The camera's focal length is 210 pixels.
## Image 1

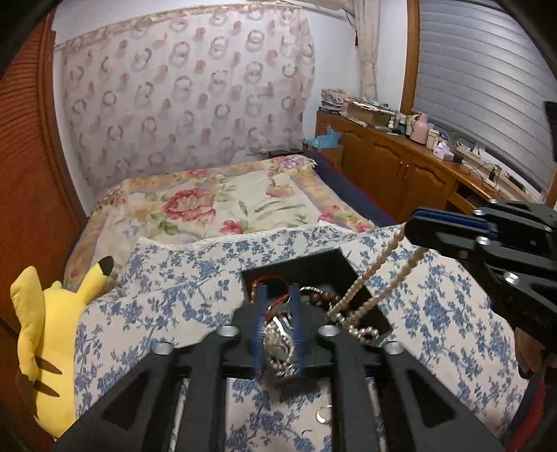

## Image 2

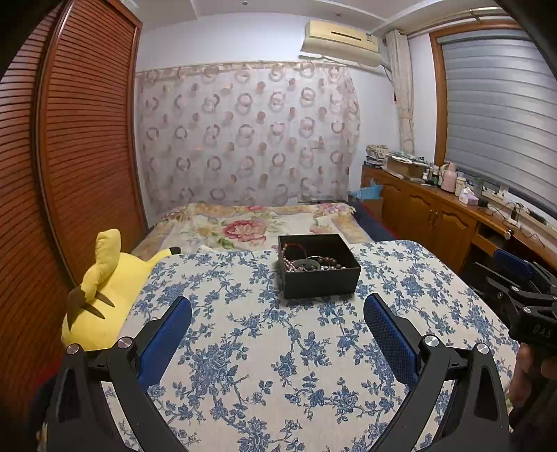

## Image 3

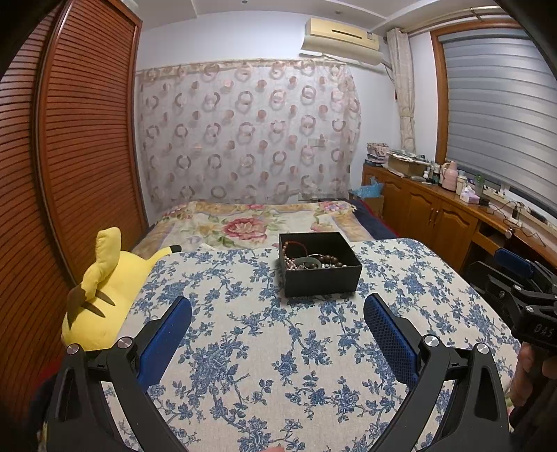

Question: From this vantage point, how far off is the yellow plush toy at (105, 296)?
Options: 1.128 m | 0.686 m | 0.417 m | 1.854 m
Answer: 0.417 m

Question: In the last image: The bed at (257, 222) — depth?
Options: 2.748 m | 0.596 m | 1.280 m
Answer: 1.280 m

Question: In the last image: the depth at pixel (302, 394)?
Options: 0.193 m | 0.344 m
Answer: 0.193 m

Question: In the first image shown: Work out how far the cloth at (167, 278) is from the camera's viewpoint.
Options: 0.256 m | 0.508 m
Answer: 0.508 m

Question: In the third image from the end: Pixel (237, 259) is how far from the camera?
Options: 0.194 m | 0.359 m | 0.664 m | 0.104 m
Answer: 0.664 m

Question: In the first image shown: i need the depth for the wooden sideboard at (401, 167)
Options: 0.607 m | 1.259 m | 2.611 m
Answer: 1.259 m

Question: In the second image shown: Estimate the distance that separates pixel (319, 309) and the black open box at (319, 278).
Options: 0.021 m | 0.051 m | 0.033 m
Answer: 0.051 m

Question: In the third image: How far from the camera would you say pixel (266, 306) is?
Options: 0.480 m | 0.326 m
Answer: 0.326 m

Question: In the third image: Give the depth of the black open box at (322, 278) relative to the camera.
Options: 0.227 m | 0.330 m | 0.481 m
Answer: 0.330 m

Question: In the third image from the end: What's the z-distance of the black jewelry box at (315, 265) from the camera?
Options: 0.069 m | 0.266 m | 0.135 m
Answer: 0.266 m

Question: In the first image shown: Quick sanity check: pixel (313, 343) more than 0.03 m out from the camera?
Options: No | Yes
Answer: Yes

